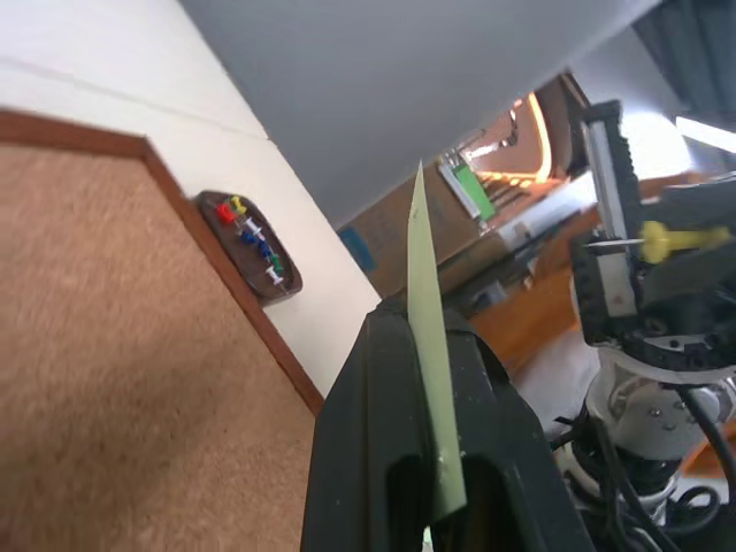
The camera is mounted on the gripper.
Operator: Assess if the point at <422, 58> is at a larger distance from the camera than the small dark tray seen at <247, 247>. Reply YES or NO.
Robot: YES
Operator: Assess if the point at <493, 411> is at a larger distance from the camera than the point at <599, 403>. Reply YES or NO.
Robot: NO
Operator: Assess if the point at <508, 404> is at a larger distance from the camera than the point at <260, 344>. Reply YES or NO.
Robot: NO
